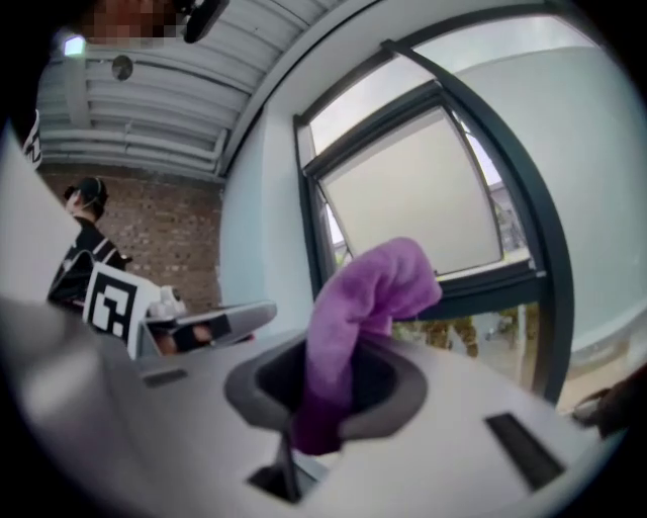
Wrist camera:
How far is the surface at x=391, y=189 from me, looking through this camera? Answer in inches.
about 26.5 inches
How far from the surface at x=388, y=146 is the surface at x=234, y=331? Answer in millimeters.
about 864 millimeters
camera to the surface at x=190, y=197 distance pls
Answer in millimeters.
about 1214 millimeters
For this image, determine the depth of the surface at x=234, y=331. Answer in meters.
about 0.125 meters
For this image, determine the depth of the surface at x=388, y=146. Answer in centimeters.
about 61.0 centimeters
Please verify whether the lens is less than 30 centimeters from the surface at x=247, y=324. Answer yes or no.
yes
